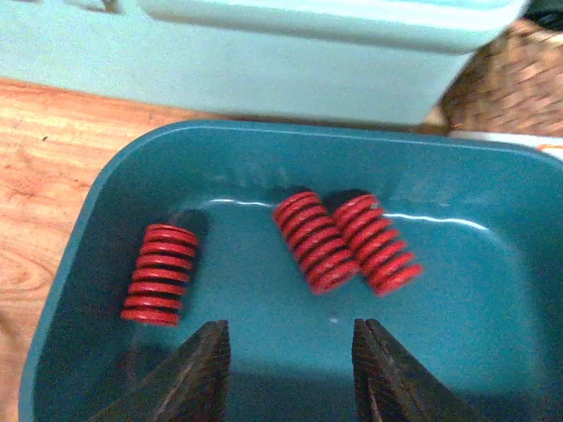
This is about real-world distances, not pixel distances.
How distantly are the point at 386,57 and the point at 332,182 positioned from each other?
69 millimetres

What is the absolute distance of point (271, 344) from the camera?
190mm

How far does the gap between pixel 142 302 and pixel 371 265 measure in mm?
120

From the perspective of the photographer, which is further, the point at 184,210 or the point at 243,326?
the point at 184,210

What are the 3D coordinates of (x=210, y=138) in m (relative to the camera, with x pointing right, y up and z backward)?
(-0.040, 0.040, -0.177)

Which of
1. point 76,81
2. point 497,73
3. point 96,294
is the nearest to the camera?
point 96,294

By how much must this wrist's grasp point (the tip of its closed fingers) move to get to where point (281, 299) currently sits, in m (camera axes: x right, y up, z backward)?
(-0.004, -0.015, -0.104)

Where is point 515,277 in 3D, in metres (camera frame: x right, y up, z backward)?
(0.132, -0.036, -0.196)

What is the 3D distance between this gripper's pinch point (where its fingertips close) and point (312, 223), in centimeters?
9.7

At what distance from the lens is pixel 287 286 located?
0.202m

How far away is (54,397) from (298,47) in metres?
0.187

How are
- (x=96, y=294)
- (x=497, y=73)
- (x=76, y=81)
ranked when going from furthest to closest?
(x=76, y=81)
(x=497, y=73)
(x=96, y=294)

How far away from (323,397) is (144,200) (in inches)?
5.71

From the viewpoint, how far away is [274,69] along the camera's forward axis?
18.6 cm

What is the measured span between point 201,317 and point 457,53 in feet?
0.616

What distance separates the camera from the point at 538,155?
16.1 cm

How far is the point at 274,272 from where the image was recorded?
0.205m

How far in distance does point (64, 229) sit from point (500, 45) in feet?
0.918

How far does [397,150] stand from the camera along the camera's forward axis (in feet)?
0.552

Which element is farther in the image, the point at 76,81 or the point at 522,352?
the point at 76,81

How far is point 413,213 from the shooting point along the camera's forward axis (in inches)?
8.33

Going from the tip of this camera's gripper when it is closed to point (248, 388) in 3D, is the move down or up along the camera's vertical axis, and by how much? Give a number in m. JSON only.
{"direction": "down", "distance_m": 0.058}

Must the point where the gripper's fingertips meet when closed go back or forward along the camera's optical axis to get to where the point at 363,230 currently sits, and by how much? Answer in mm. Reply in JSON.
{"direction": "forward", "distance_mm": 90}

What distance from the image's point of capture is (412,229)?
0.695 feet

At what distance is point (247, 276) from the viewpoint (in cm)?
20.5

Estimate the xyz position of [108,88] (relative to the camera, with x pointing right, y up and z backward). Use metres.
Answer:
(-0.127, 0.090, -0.240)

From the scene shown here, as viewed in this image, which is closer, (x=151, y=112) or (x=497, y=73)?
(x=497, y=73)
